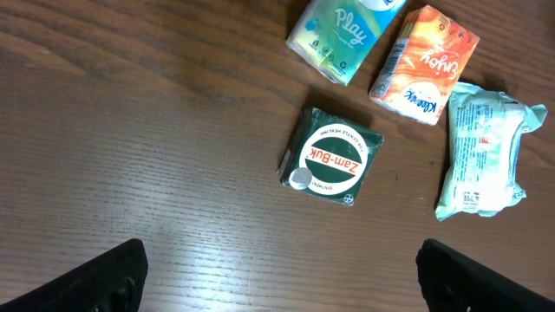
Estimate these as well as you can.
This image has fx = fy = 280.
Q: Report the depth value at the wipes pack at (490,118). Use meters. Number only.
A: 0.227
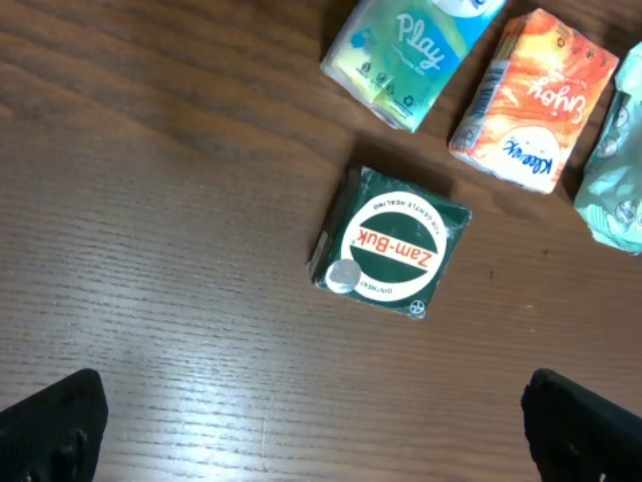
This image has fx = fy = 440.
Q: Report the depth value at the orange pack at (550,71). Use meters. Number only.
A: 0.202
